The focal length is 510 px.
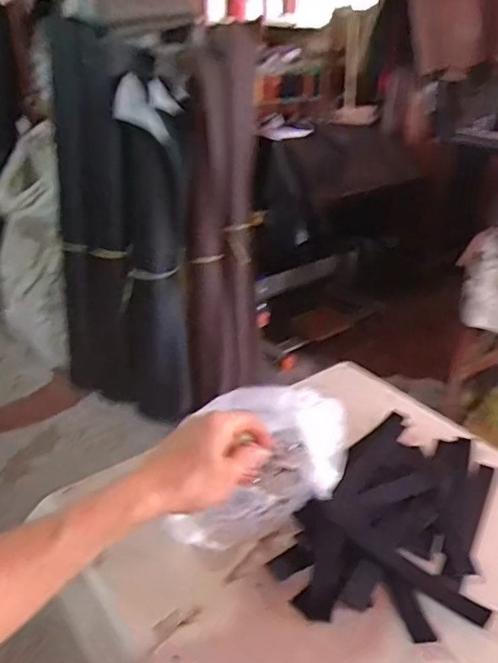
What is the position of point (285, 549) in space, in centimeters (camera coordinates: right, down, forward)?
(3.6, 21.7, 50.8)

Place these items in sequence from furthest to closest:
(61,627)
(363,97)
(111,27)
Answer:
(363,97)
(111,27)
(61,627)

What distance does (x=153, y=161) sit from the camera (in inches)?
59.76

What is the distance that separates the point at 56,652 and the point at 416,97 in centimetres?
250.5

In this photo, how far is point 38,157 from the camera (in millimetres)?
2124

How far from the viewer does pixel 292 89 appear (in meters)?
2.470

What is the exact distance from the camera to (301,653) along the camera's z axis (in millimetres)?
427

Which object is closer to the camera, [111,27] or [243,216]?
[111,27]

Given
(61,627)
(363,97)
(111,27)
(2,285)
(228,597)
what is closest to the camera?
(228,597)

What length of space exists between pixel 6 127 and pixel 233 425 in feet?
6.934

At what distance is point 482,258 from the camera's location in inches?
57.11

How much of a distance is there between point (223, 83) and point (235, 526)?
138.1 centimetres

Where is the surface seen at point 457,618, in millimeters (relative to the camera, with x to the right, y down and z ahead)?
(186, 257, 456)

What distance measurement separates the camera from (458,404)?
5.616 feet

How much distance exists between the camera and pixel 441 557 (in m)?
0.512

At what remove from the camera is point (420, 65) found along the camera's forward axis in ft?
7.445

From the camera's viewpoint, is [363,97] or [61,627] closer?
[61,627]

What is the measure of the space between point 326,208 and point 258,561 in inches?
76.26

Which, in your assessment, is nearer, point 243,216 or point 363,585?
point 363,585

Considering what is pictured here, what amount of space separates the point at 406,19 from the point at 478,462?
2206mm

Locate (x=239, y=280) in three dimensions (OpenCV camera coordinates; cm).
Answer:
(-3.4, -17.9, 179.9)

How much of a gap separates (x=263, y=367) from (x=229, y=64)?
1061 millimetres

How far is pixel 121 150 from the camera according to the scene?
1493 mm
